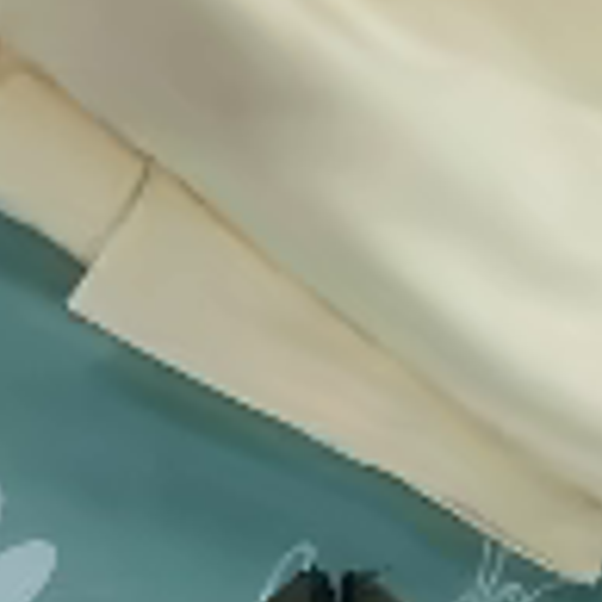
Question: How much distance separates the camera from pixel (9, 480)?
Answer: 33.1 centimetres.

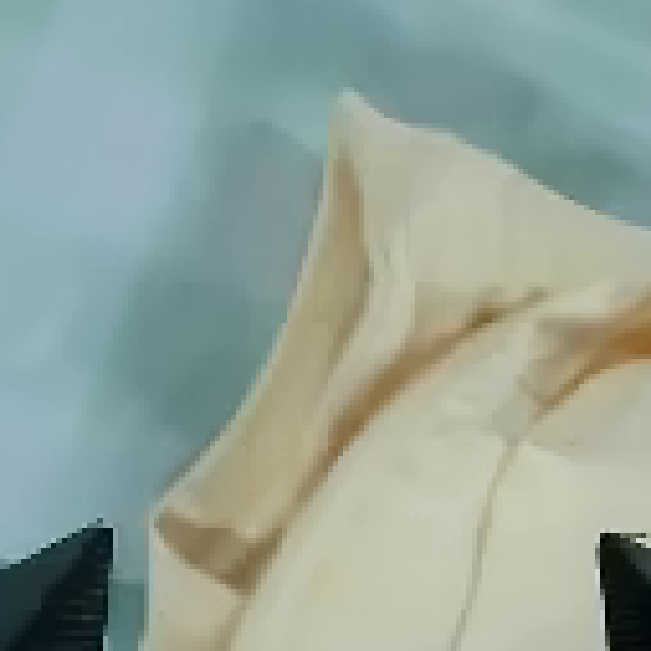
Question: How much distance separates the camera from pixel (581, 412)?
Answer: 35.4 centimetres.

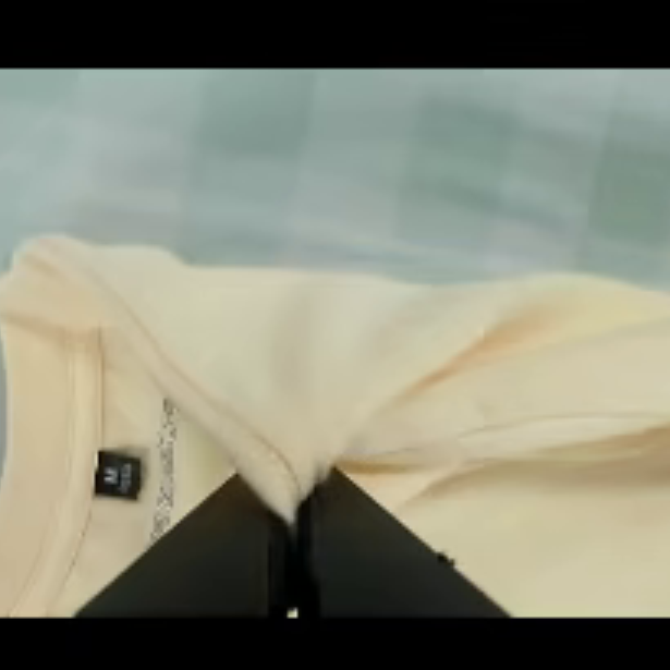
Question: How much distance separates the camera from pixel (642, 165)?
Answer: 32.3 centimetres.

